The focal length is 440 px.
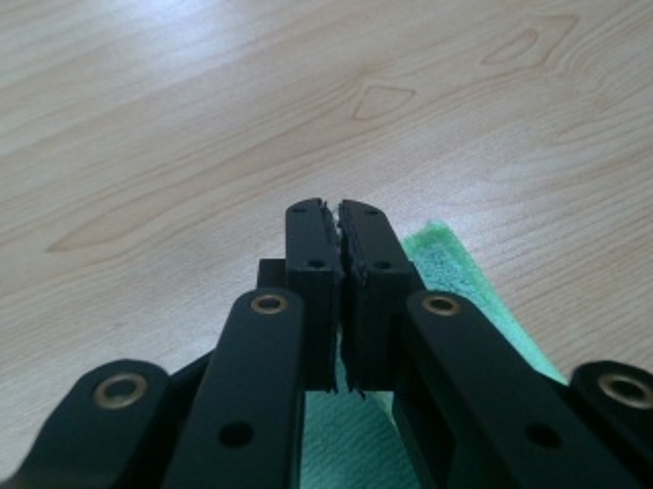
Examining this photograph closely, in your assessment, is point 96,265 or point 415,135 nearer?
point 96,265

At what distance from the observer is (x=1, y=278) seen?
14.4 cm

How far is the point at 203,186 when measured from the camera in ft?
0.540

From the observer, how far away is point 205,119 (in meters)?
0.177

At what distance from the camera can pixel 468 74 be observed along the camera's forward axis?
19.9cm

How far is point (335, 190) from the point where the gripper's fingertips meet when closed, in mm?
62

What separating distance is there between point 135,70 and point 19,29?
5.9 cm

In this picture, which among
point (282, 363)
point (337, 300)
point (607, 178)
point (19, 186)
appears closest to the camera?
point (282, 363)

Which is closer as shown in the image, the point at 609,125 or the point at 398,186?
the point at 398,186

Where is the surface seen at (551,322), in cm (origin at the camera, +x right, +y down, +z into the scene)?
(7.7, 2.7, 15.6)

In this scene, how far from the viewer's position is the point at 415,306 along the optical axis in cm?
7.9

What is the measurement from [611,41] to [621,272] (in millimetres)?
120

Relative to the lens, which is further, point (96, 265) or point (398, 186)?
point (398, 186)

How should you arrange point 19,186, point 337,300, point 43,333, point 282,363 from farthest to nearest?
point 19,186 → point 43,333 → point 337,300 → point 282,363

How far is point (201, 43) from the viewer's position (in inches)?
7.64

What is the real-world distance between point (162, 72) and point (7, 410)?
0.139m

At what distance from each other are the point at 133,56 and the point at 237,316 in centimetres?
16.3

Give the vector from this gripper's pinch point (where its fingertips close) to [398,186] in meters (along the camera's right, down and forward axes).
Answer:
(0.024, -0.024, 0.060)

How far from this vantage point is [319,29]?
8.00 inches

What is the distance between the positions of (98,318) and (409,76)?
15.8 centimetres

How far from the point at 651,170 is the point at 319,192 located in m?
0.137

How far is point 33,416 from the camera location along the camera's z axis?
0.419 ft

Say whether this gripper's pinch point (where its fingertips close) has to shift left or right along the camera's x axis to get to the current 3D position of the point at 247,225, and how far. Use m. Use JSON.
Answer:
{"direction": "left", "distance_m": 0.032}

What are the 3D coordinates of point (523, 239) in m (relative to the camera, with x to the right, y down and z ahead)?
(0.073, -0.002, 0.168)

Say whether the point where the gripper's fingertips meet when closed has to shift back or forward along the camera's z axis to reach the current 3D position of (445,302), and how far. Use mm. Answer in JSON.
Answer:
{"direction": "back", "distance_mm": 30}

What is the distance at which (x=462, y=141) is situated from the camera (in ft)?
0.603

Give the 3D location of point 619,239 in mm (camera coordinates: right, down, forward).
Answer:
(110, -2, 172)
